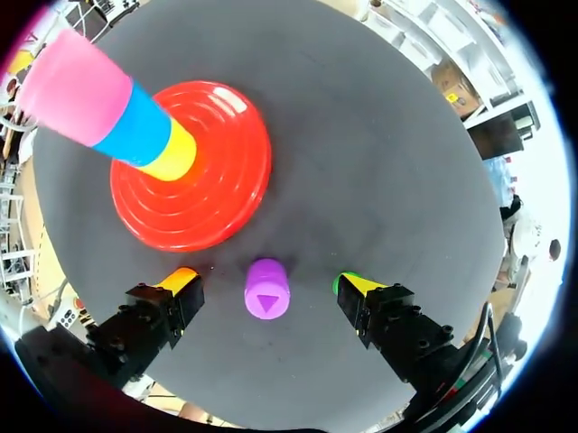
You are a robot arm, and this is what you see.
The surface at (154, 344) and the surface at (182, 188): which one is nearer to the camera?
The surface at (154, 344).
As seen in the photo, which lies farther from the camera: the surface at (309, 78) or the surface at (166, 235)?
The surface at (309, 78).
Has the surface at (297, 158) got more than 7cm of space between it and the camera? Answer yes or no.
Yes.
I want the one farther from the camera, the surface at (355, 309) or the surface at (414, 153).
The surface at (414, 153).
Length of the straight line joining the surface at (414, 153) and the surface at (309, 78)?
~15.6cm.
